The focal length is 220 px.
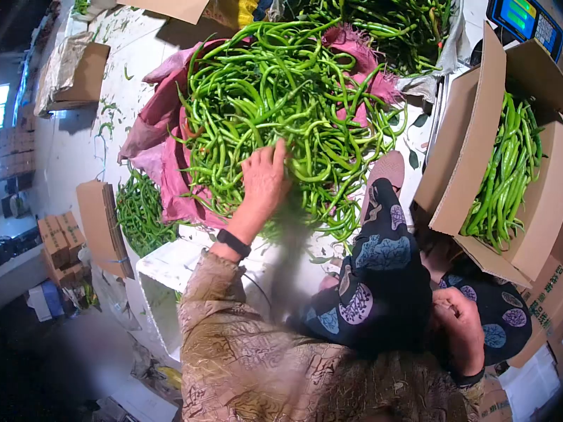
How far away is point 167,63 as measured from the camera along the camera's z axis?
17.97 inches

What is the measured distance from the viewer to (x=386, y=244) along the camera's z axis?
9.76 inches

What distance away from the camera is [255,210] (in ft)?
1.253

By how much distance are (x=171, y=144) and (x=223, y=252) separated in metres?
0.513

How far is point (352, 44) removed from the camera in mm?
392

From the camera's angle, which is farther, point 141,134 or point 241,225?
point 141,134

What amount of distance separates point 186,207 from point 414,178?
2.439 feet

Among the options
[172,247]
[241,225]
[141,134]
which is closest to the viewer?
[241,225]

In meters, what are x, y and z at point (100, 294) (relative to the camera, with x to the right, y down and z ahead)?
(-1.770, 0.841, 1.426)

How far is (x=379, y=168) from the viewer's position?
530mm

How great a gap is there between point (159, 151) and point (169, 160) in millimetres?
72

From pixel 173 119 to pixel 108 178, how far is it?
65.4 cm

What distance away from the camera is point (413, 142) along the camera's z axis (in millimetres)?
508

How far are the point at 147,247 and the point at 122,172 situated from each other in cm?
38.9

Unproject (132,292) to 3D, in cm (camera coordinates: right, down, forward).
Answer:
(-102.3, 57.0, 114.8)

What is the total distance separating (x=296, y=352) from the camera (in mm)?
227

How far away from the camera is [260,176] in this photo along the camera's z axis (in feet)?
1.329

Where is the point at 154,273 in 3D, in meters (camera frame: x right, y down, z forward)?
(-0.398, 0.199, 0.574)

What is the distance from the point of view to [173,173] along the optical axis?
2.190 ft

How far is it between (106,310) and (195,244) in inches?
72.26

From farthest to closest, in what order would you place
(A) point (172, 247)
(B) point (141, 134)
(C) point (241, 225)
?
(A) point (172, 247)
(B) point (141, 134)
(C) point (241, 225)
